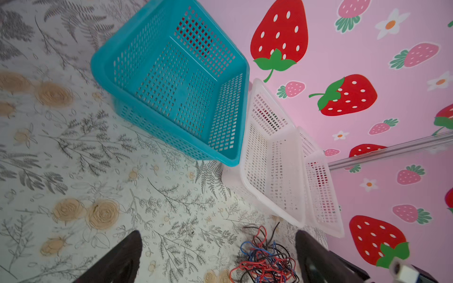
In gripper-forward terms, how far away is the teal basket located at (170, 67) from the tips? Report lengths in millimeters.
I'd say 387 millimeters.
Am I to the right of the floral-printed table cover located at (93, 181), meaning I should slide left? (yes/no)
Yes
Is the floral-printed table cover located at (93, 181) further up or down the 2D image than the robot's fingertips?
The floral-printed table cover located at (93, 181) is further up in the 2D image.
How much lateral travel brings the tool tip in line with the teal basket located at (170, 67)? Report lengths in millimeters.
Approximately 120 millimeters left.
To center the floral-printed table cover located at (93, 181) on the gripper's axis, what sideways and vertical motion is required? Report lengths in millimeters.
Move 185 millimeters left and 58 millimeters down.
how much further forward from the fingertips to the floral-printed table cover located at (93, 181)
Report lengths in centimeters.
Close to 13.2 centimeters.
